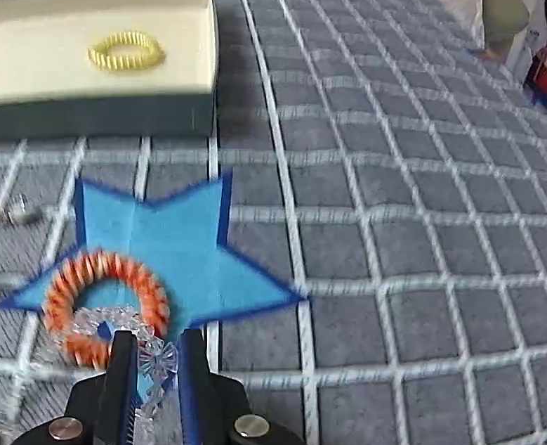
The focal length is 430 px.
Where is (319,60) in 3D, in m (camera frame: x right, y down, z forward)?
(0.043, -0.129, 0.335)

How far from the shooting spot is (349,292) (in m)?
0.198

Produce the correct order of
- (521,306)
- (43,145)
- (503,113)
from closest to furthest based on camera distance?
1. (521,306)
2. (43,145)
3. (503,113)

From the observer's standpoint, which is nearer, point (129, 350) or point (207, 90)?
point (129, 350)

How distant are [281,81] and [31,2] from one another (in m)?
0.267

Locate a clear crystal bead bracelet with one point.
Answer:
(155, 365)

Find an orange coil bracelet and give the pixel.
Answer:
(147, 290)

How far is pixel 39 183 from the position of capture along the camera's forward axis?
21.4cm

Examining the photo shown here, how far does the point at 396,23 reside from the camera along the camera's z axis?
0.423m

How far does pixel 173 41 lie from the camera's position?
33.1cm

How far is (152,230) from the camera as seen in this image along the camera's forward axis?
204mm

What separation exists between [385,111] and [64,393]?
26.8cm

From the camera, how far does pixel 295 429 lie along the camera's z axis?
153 millimetres

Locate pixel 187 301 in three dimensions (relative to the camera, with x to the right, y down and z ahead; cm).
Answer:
(-3.7, 3.4, 18.2)

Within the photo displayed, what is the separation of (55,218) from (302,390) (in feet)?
0.479

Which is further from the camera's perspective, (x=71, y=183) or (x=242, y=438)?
(x=71, y=183)

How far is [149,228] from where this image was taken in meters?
0.204

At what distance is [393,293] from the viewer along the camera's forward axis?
0.201 metres

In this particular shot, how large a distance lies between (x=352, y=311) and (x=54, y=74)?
0.867 ft
